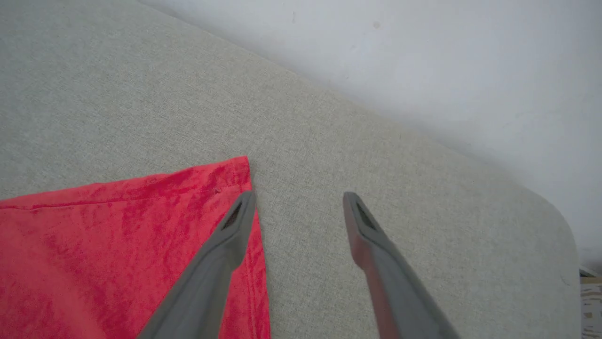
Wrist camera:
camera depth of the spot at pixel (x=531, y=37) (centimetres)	26.1
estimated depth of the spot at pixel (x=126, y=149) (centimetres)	23.4
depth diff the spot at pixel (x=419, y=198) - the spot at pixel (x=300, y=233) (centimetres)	5.2
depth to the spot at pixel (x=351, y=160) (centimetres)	28.6
